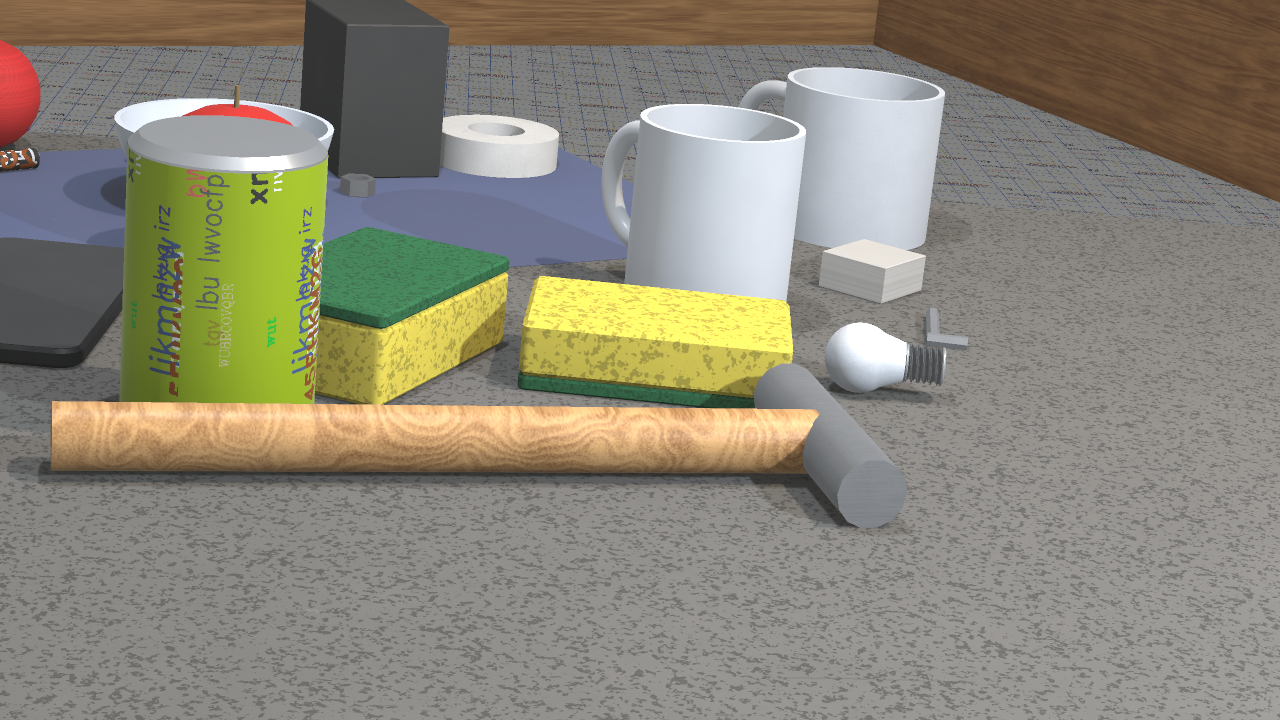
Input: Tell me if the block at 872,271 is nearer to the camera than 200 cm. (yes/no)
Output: yes
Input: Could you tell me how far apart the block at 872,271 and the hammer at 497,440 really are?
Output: about 33.5 cm
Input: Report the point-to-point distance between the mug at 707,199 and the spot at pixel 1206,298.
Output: about 30.8 cm
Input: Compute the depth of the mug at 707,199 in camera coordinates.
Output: about 109.1 cm
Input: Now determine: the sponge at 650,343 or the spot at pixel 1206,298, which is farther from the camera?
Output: the spot at pixel 1206,298
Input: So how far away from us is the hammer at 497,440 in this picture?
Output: about 90.2 cm
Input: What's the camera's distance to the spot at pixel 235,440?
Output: about 87.8 cm
